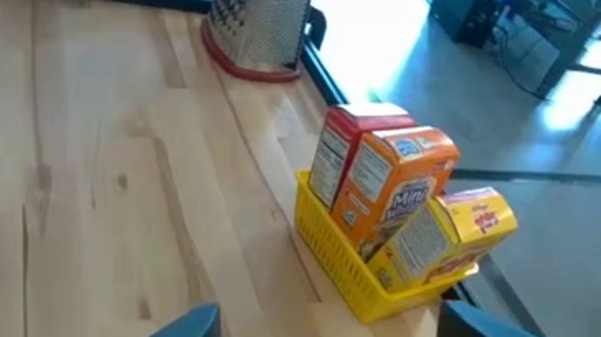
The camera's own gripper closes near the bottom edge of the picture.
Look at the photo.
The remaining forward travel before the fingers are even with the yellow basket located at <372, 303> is 29.6 cm.
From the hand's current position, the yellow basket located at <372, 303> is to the right.
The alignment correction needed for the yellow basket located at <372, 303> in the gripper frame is 5.6 cm right and 14.8 cm down.
